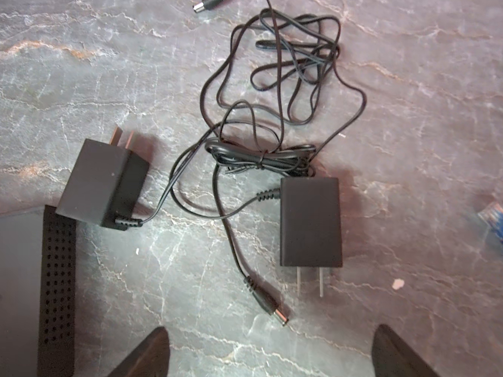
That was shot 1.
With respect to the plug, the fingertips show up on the right side of the frame.
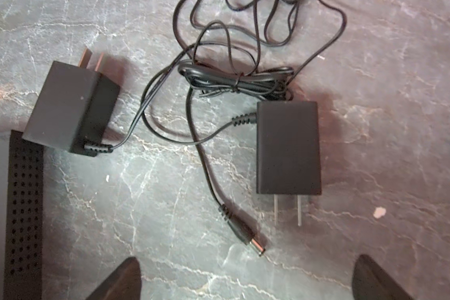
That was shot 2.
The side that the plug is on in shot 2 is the left.
